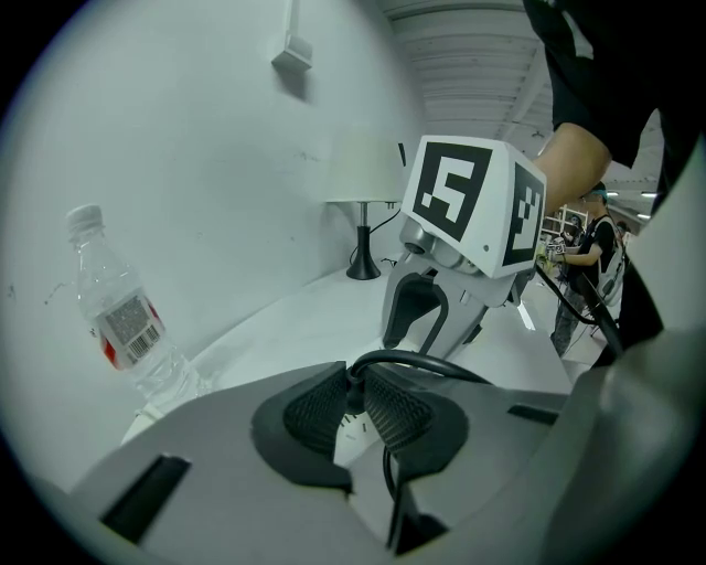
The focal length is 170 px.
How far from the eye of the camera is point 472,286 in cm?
9.9

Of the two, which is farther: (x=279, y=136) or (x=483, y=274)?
(x=279, y=136)

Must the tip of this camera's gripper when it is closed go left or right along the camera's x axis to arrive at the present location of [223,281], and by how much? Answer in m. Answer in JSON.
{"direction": "left", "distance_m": 0.237}

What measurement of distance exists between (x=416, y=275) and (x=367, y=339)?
14.0 centimetres

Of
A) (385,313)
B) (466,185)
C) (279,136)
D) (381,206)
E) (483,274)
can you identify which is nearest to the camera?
(466,185)

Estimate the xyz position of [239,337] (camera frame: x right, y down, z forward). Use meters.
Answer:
(-0.198, 0.096, 0.249)

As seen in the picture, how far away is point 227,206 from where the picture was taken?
228 mm

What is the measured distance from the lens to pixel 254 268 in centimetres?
29.8

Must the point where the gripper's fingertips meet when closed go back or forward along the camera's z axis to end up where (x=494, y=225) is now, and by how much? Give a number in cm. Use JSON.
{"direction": "back", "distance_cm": 5.0}

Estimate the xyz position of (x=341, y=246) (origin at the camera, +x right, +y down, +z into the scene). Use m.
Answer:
(-0.038, -0.113, 0.519)

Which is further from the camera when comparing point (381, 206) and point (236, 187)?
point (381, 206)

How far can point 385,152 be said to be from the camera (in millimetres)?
287

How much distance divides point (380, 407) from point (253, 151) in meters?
0.40

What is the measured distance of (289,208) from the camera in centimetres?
33.6

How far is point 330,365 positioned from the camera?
10.1 cm

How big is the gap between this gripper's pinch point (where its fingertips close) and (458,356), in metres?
0.18

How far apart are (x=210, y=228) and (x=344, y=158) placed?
278 mm

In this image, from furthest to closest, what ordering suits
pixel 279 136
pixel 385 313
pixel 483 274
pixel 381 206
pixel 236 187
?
pixel 381 206 > pixel 279 136 > pixel 236 187 > pixel 385 313 > pixel 483 274

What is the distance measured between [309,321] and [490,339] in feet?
1.03

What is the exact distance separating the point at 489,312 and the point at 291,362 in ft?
1.22

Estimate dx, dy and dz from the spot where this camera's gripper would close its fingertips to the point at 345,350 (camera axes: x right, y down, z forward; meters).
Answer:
(-0.019, 0.045, 0.119)

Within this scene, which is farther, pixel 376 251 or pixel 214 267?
pixel 376 251

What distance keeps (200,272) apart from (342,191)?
293mm

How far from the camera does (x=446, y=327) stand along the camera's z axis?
0.373 ft

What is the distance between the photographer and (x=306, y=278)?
1.382 feet

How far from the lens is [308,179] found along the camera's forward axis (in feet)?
1.17

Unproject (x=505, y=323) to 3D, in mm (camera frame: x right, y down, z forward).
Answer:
(291, 80, 247)
